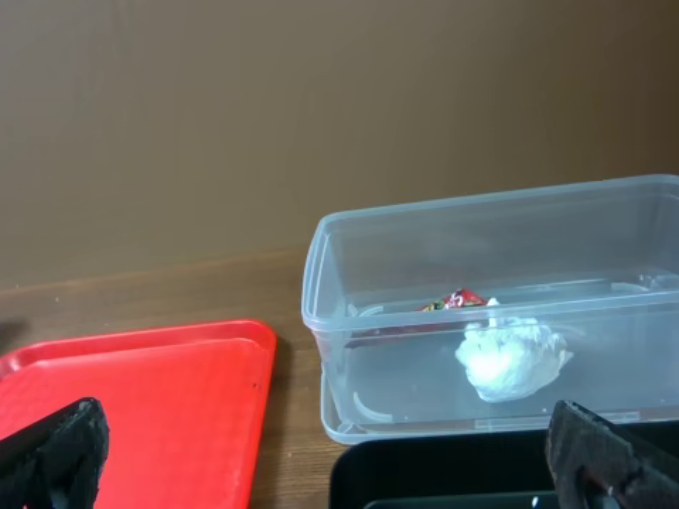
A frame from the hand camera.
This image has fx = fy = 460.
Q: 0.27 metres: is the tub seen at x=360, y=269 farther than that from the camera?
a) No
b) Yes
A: b)
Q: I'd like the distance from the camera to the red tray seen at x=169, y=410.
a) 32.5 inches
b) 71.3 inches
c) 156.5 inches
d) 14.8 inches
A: d)
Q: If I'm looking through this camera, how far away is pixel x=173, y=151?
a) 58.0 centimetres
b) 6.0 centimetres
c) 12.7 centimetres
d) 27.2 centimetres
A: a)
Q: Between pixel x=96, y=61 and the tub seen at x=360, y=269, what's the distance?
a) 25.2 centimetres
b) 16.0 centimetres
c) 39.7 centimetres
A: c)
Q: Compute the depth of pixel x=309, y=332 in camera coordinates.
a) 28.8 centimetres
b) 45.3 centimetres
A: b)
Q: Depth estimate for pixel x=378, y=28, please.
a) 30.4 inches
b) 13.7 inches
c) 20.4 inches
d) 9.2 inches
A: c)
